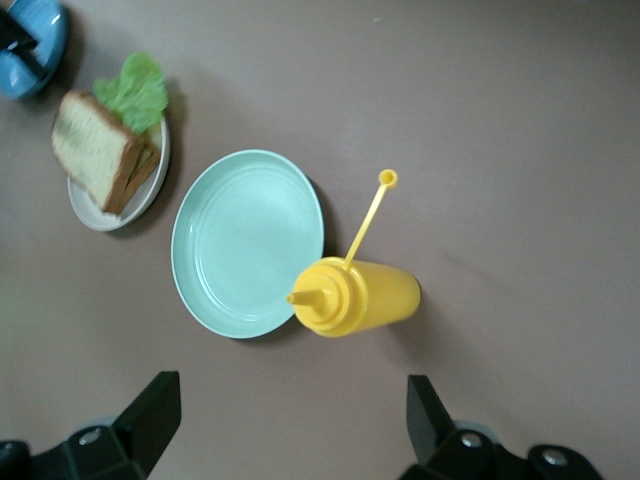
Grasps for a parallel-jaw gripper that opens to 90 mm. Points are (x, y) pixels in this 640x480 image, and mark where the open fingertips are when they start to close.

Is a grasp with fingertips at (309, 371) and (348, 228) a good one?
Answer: Yes

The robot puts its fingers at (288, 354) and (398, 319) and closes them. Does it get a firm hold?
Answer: No

